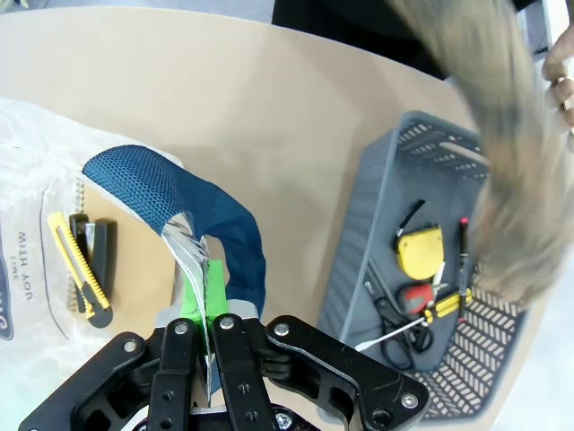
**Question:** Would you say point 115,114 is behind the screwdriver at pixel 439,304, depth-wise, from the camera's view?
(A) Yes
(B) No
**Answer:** B

